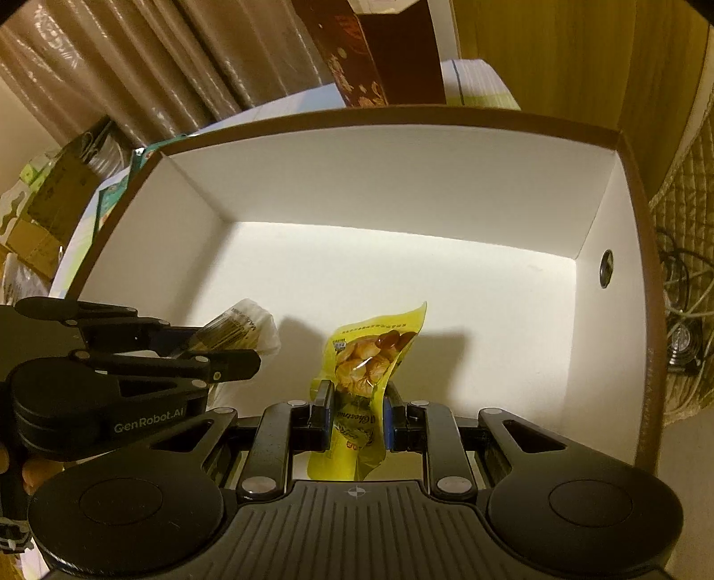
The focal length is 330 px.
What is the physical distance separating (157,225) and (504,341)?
0.268 m

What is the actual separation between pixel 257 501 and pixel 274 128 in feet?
0.621

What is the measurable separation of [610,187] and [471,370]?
0.413 ft

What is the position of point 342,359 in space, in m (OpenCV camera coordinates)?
(-0.005, 0.019, 0.129)

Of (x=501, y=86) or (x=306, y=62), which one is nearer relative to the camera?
(x=501, y=86)

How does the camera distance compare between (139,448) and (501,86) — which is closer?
(139,448)

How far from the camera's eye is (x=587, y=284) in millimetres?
154

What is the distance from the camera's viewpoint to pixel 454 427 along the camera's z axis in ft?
0.260

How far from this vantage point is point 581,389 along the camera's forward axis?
13.4 cm

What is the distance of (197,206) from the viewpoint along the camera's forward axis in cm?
26.4

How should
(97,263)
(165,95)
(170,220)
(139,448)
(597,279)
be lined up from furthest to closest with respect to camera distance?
(165,95)
(170,220)
(97,263)
(597,279)
(139,448)

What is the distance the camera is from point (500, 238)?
0.196 metres

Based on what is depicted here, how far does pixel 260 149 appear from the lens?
19.1 centimetres

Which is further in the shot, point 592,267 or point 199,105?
point 199,105

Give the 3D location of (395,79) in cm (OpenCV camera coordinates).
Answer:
(3.1, -18.1, 21.5)

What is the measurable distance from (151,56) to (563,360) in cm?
138.7

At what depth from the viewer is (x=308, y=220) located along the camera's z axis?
9.97 inches

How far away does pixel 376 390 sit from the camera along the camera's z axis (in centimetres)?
11.7

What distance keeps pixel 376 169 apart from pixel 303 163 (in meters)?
0.049

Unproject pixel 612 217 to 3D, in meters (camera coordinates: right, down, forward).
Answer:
(0.118, -0.043, 0.116)

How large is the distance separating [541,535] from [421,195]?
0.594ft

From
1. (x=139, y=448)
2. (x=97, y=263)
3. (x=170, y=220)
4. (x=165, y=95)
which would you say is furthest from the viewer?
(x=165, y=95)

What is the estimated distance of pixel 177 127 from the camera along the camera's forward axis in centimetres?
108.0
